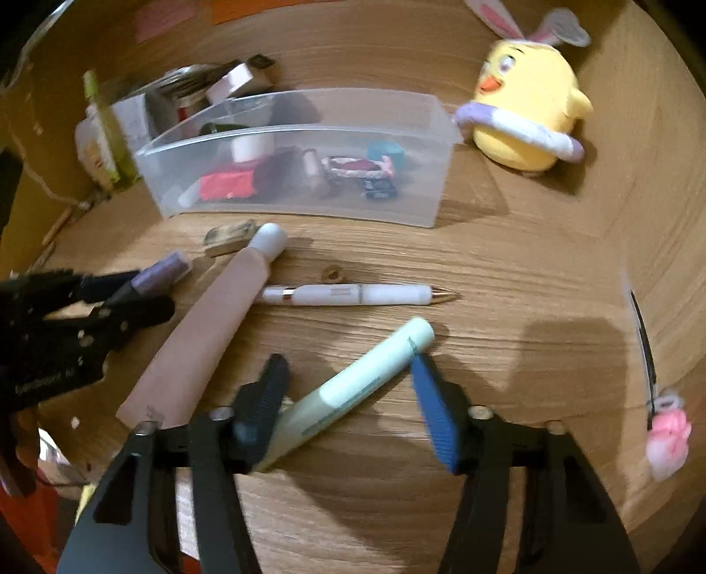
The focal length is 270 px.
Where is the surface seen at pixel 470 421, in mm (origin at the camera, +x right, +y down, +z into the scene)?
(38, 39, 71)

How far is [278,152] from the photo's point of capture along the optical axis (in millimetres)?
161

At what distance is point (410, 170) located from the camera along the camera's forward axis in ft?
0.516

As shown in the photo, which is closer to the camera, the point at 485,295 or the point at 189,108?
the point at 485,295

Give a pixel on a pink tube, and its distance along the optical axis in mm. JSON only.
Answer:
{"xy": [207, 331], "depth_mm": 120}

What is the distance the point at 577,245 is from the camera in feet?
0.598

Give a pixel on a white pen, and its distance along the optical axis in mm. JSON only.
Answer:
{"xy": [353, 294], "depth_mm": 144}

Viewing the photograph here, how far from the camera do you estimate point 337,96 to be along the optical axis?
244 mm

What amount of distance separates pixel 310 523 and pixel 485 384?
0.103 meters

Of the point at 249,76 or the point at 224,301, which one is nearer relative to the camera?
the point at 224,301

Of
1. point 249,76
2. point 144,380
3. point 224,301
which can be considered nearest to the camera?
point 144,380

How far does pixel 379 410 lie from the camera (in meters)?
0.114

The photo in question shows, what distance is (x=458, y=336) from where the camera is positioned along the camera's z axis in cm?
13.6

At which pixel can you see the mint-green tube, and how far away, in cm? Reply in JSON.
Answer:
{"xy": [353, 389], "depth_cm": 10.7}

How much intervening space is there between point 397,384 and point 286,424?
0.054m

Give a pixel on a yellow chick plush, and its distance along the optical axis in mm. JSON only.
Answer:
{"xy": [531, 115], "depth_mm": 180}

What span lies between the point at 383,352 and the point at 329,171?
0.122m

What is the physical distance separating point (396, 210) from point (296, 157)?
79 millimetres

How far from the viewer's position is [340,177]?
0.171 m

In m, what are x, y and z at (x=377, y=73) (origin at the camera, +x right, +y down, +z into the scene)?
(0.043, -0.320, 0.299)

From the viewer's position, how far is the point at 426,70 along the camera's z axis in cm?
28.2
